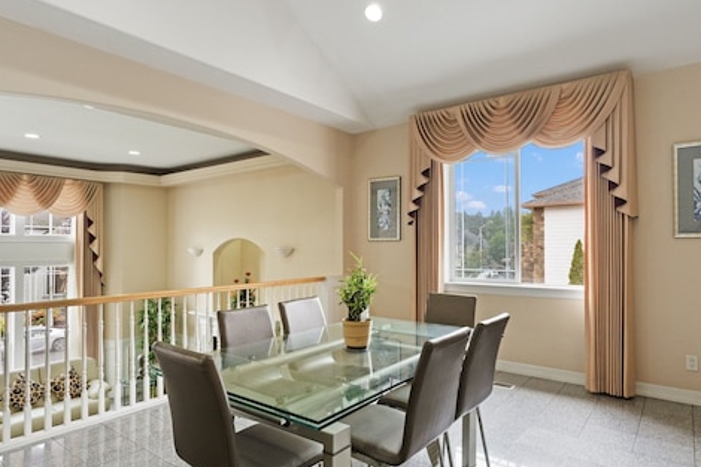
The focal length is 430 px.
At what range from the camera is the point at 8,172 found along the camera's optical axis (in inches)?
247

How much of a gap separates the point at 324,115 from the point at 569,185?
2.48 meters

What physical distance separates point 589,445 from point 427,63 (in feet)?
10.5

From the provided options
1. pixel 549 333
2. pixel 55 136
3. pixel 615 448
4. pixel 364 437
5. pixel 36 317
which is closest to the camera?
pixel 364 437

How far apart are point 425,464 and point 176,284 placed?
21.1 feet

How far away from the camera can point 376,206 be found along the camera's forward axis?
497 cm

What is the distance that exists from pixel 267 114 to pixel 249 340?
230 centimetres

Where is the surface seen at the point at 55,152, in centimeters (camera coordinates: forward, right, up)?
(635, -433, 118)

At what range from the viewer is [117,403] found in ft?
10.7

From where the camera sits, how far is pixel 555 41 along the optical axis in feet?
11.0

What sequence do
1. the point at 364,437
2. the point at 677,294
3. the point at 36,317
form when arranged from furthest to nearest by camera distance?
the point at 36,317, the point at 677,294, the point at 364,437

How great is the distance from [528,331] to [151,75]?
12.7 feet

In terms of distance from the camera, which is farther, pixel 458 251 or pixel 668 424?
pixel 458 251

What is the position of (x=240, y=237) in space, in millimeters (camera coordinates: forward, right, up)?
(6755, -1724, -77)

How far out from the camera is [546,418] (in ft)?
10.1

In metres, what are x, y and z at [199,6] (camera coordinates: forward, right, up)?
(3.04, -1.06, 1.58)

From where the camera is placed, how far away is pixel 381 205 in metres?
4.93

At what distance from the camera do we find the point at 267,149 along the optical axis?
4133 mm

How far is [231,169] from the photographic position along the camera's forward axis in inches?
257

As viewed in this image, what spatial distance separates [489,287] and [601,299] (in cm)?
101

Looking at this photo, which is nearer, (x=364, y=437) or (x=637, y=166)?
(x=364, y=437)

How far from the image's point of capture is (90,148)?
610 centimetres

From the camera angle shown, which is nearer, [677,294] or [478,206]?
[677,294]
